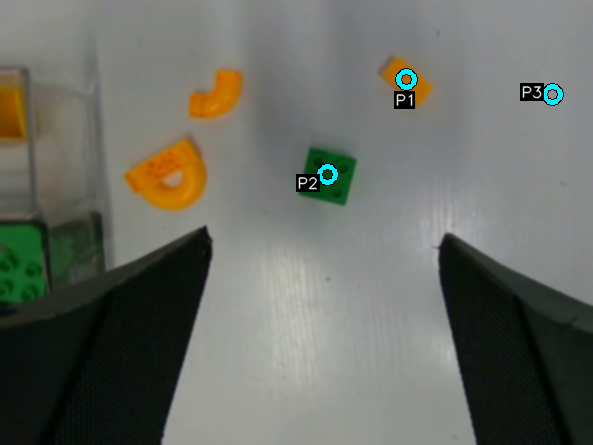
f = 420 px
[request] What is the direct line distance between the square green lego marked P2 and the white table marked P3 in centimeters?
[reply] Approximately 16.7 cm.
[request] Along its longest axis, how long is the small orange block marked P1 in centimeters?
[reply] Approximately 3.8 cm.
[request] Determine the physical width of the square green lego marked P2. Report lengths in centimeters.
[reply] Approximately 3.1 cm.
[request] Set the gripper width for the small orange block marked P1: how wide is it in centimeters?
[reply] Approximately 1.8 cm.
